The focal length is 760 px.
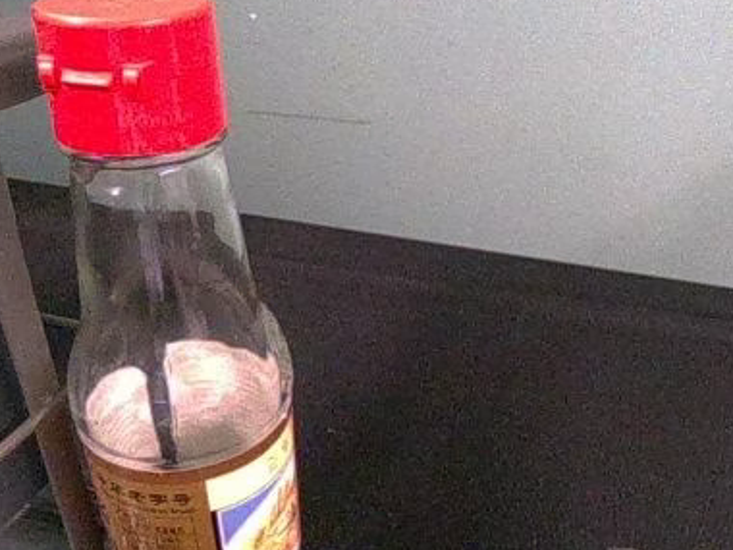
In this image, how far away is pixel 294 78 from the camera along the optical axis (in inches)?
27.92

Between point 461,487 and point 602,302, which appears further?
point 602,302

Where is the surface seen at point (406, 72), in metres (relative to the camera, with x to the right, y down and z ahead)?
(0.036, -0.179, 0.676)

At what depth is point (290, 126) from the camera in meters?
0.734

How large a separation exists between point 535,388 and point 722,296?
12.9 centimetres

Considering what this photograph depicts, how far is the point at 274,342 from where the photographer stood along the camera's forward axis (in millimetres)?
167

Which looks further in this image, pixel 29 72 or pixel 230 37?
pixel 230 37

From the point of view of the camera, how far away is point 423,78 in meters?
0.674

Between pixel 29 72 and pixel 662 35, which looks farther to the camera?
pixel 662 35

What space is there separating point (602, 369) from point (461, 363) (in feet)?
0.199

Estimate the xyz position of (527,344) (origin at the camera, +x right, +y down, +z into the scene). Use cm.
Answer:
(7.2, 3.1, 33.8)

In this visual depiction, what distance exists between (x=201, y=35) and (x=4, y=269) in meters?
0.067

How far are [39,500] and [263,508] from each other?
7.2 cm

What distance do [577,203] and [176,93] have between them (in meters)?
0.609

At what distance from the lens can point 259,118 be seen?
0.740 meters

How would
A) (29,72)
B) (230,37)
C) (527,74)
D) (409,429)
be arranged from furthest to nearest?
(230,37)
(527,74)
(409,429)
(29,72)

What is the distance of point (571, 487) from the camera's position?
0.266 m

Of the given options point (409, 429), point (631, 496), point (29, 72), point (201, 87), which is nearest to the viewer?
point (201, 87)

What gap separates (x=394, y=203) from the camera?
74.5cm

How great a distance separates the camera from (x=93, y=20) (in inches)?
4.68

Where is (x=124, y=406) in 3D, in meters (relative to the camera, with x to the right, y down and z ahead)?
(-0.048, 0.026, 0.153)

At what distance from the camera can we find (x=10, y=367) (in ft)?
0.597

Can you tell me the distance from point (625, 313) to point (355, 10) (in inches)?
16.22
